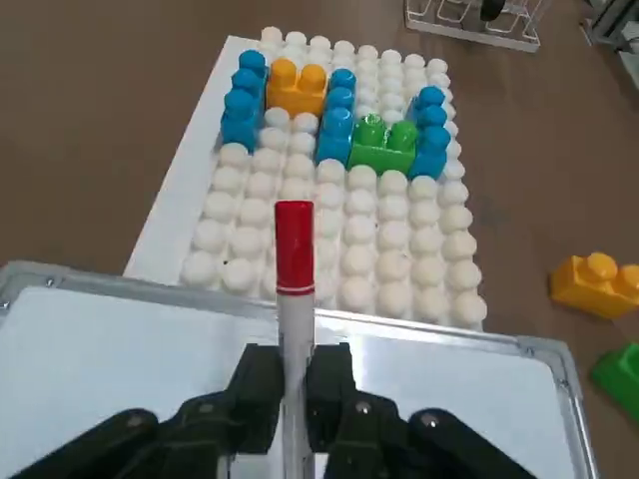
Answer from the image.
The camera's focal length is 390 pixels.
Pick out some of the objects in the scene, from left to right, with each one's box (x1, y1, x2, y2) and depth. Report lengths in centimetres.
1. small whiteboard: [0, 272, 596, 479], 26.2 cm
2. white studded baseplate: [181, 27, 487, 329], 33.7 cm
3. blue toy block: [221, 88, 263, 153], 36.0 cm
4. orange toy block: [267, 58, 327, 119], 40.0 cm
5. blue toy block: [316, 107, 354, 167], 36.7 cm
6. blue toy block: [324, 86, 354, 112], 37.2 cm
7. blue toy block: [328, 68, 356, 93], 39.0 cm
8. green toy block: [347, 114, 417, 175], 37.0 cm
9. orange toy block: [551, 252, 639, 319], 34.4 cm

